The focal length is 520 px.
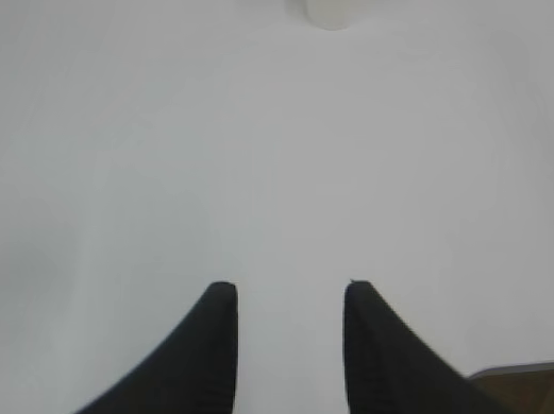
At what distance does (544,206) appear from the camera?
1.375ft

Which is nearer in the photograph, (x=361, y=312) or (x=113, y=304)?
(x=361, y=312)

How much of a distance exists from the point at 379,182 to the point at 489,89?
0.521ft

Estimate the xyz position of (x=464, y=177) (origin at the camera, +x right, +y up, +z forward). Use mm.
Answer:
(157, 25, 437)

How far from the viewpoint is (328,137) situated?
1.529 ft

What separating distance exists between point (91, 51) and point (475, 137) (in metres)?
0.388

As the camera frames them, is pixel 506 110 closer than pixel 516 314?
No

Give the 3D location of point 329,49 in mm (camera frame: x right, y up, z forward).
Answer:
(54, 163, 533)

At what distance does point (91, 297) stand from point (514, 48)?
461 millimetres

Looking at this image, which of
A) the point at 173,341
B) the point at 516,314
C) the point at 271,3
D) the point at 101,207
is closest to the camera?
the point at 173,341

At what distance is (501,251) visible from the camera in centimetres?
39.8

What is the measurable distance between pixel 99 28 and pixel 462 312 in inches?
18.03

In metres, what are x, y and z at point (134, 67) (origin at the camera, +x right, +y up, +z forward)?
(-0.143, 0.141, 0.524)

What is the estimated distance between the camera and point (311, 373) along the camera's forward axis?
1.154 feet

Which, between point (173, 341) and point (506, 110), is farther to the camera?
point (506, 110)

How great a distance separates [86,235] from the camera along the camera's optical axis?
1.360 ft

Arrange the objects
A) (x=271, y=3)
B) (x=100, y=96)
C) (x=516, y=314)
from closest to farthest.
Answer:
(x=516, y=314) → (x=100, y=96) → (x=271, y=3)

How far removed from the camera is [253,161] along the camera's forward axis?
17.80 inches

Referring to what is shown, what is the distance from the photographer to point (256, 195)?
17.01 inches

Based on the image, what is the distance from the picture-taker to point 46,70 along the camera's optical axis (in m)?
0.524

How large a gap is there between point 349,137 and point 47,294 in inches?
10.82

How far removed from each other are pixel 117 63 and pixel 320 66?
0.206 meters

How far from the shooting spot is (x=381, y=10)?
1.862ft
